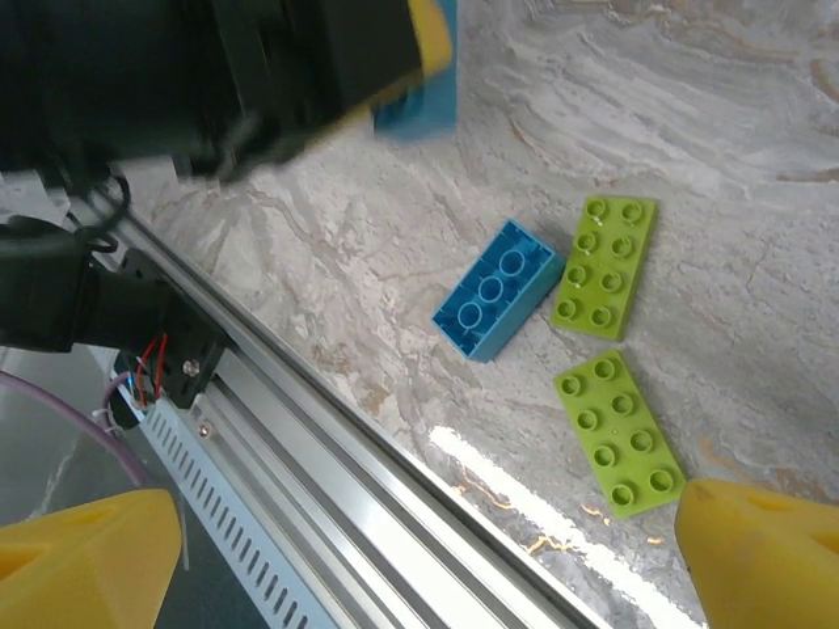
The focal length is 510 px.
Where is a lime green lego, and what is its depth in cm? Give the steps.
Location: (639, 475)
Edges: (584, 364), (655, 506)
Size in pixels = √((655 − 584)² + (506 − 364)²) = 159 px
True size ≈ 6.2 cm
Distance = focal length × true size ÷ size in pixels = 510 × 6.2 ÷ 159 = 19.9 cm
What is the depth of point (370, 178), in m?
0.339
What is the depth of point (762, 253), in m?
0.202
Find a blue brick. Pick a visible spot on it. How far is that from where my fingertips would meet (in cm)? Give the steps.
Where the fingertips would meet: pixel (427, 508), depth ≈ 9.3 cm
Blue brick: pixel (517, 271), depth ≈ 24.9 cm
Ahead = object depth − fingertip depth = 24.9 − 9.3 = 15.6 cm
Right of the fingertips ≈ 4.5 cm
Down from the fingertips ≈ -5.6 cm
Straight-line distance = √(ahead² + right² + down²) = √(15.6² + 4.5² + (-5.6)²) = 17.2 cm
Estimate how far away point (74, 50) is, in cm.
12.5
